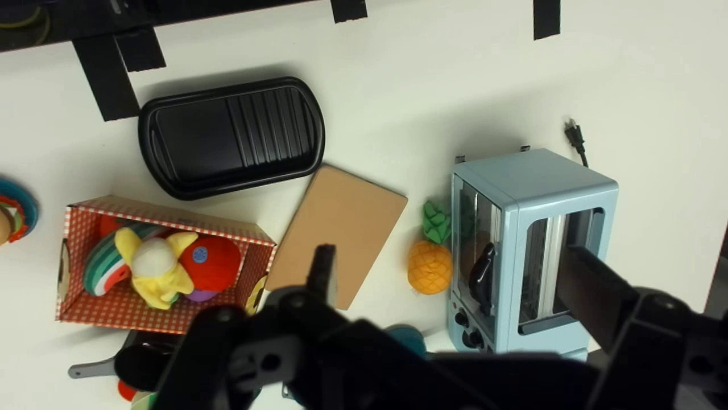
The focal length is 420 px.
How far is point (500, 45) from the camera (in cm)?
68.8
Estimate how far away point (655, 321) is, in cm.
10.5
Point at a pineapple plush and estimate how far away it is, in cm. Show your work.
Pixel: (430, 258)
Edge pixels: (429, 202), (429, 294)
Size in pixels = 294 − 202 = 92 px
Real size ≈ 16.6 cm
Depth = focal length × real size / size in pixels = 420 × 16.6 / 92 = 75.8 cm
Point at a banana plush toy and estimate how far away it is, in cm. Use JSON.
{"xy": [160, 278], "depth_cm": 54.5}
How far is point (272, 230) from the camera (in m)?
0.714
